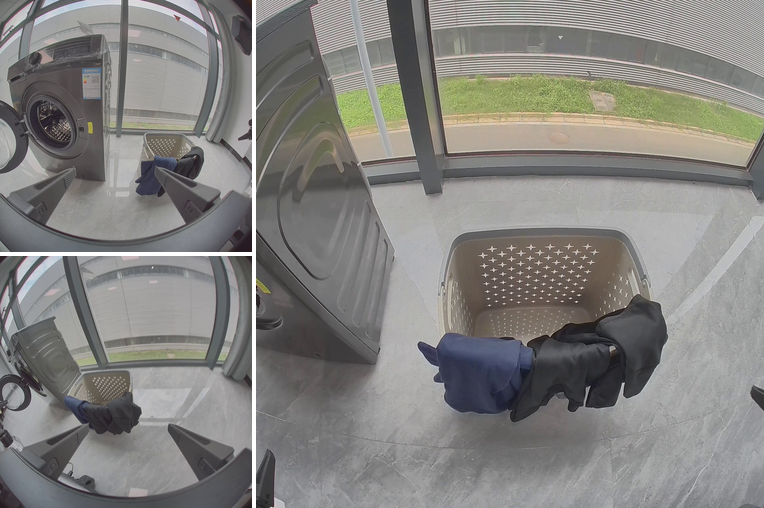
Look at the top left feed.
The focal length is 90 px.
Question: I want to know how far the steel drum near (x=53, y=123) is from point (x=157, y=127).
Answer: 1.318 meters

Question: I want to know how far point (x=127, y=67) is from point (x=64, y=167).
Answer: 1.169 meters

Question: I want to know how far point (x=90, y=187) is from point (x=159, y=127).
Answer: 1.215 meters

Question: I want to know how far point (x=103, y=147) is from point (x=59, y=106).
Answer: 0.277 meters

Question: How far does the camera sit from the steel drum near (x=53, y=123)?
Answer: 0.433 meters

